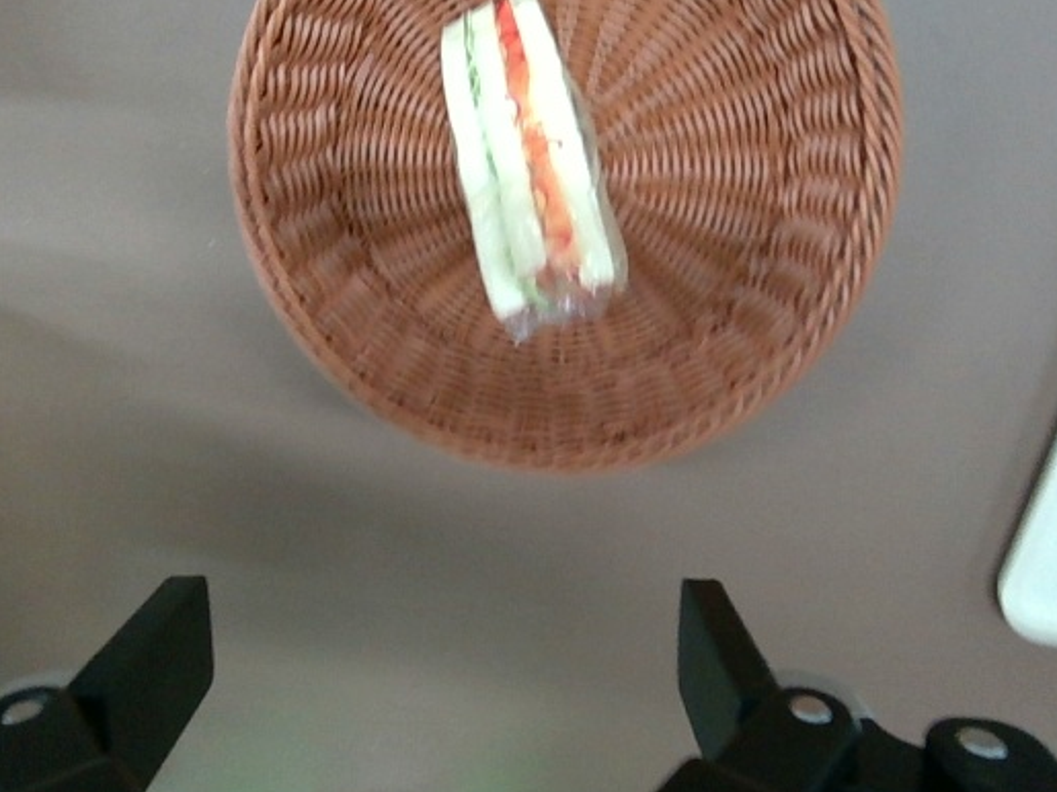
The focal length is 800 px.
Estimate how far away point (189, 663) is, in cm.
14.0
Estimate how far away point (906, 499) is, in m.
0.448
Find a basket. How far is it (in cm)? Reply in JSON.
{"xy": [752, 241], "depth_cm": 39.1}
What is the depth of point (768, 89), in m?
0.369
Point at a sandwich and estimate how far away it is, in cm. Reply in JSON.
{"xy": [530, 169], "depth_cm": 30.2}
